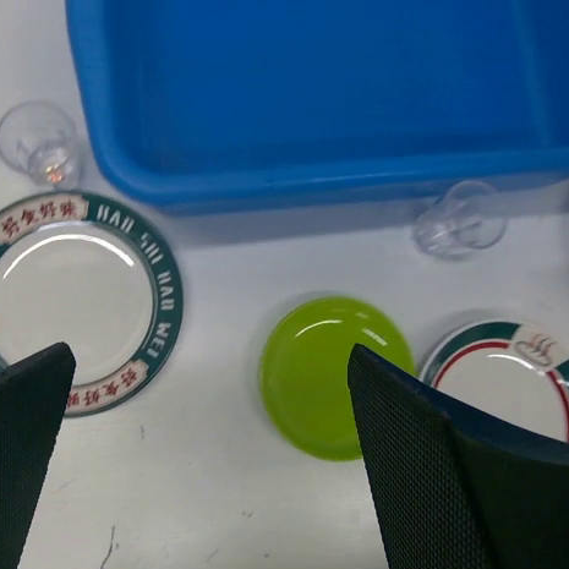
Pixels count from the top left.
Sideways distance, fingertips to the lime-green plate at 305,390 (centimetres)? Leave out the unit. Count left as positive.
-7.7
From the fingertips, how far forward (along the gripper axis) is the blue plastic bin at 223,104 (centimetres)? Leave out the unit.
37.3
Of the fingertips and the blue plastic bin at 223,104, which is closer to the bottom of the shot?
the fingertips
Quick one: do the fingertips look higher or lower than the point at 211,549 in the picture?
higher
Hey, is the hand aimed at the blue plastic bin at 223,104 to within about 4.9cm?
no
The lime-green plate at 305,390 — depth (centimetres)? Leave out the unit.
44.7
